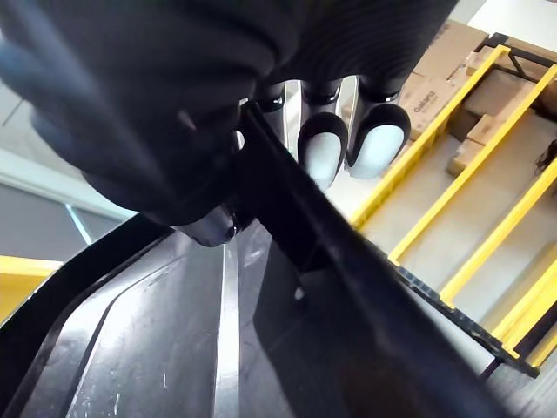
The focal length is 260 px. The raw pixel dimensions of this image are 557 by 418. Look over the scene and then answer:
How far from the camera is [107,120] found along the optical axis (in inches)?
1.74

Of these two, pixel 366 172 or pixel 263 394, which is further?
pixel 366 172

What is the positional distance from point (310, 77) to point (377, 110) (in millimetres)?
39

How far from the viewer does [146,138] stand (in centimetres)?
4.9

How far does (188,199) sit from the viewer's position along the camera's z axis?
6.5 centimetres

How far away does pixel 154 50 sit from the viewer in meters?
0.039

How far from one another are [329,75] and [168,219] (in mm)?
55

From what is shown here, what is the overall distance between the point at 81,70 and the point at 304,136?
7.9 cm

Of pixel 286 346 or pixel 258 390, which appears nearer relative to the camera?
pixel 286 346

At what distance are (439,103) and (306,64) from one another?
127.3 centimetres

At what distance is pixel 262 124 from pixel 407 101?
1.272 m

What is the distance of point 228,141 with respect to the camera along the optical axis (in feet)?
0.199

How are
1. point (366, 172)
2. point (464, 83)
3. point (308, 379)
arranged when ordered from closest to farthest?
point (308, 379), point (366, 172), point (464, 83)

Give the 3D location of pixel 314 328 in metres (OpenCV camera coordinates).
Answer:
(0.010, 0.026, 0.062)

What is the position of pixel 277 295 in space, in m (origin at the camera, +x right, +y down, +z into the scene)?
(0.002, 0.022, 0.074)

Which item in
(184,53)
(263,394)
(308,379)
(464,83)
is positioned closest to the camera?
(184,53)

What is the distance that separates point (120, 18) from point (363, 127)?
8.7cm

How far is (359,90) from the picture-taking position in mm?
94

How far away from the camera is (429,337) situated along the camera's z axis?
0.047 meters

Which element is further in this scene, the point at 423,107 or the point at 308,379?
the point at 423,107

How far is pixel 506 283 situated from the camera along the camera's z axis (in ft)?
3.029

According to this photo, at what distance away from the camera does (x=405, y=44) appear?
0.200ft

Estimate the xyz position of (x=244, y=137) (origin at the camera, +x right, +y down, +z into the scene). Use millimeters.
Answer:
(-8, -23, 75)
